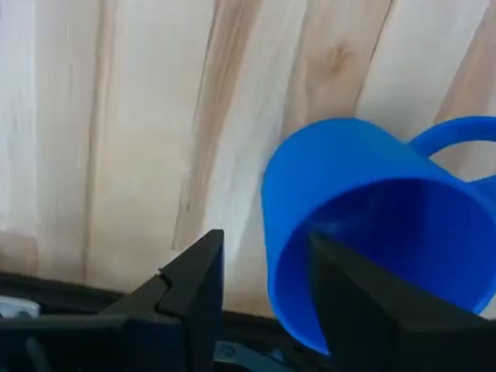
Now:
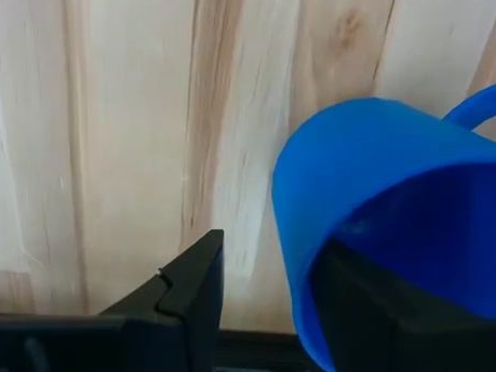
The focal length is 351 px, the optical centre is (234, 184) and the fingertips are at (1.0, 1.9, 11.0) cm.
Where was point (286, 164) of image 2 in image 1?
[275, 167]
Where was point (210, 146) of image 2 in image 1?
[211, 144]
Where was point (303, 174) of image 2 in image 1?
[286, 174]
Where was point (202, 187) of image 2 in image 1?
[200, 178]
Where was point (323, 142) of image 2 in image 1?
[306, 150]
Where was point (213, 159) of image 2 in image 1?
[212, 155]
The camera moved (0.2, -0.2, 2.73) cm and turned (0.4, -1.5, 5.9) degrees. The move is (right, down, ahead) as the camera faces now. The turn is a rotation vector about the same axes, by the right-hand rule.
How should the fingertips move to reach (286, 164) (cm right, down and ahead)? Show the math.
Match in image 1: (275, 167)
Lens distortion: small
With the camera's turn undone = (275, 167) rotated by (-0.4, 1.5, -5.9) degrees = (282, 165)
Shift in x = 282 − 286 = -4 px, too small to triangulate
Depth ≈ 15.1 cm
Right of the camera = (x − centre x) × depth / focal length = (286 − 234) × 15.1 / 351 = 2.2 cm
Down from the camera = (y − centre y) × depth / focal length = (164 − 184) × 15.1 / 351 = -0.9 cm
From the fingertips = (right, down, depth) − fingertips = (2.2, -0.9, 15.1) − (1.0, 1.9, 11.0) = (1.2, -2.8, 4.1) cm
Would the fingertips close on that exact spot? no
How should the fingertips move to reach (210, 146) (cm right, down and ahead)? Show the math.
Match in image 1: (211, 144)
Lens distortion: small
With the camera's turn undone = (211, 144) rotated by (-0.4, 1.5, -5.9) degrees = (216, 149)
Shift in x = 216 − 210 = 6 px, too small to triangulate
Depth ≈ 17.3 cm
Right of the camera = (x − centre x) × depth / focal length = (210 − 234) × 17.3 / 351 = -1.2 cm
Down from the camera = (y − centre y) × depth / focal length = (146 − 184) × 17.3 / 351 = -1.9 cm
From the fingertips = (right, down, depth) − fingertips = (-1.2, -1.9, 17.3) − (1.0, 1.9, 11.0) = (-2.2, -3.8, 6.3) cm
Would the fingertips close on that exact spot? no
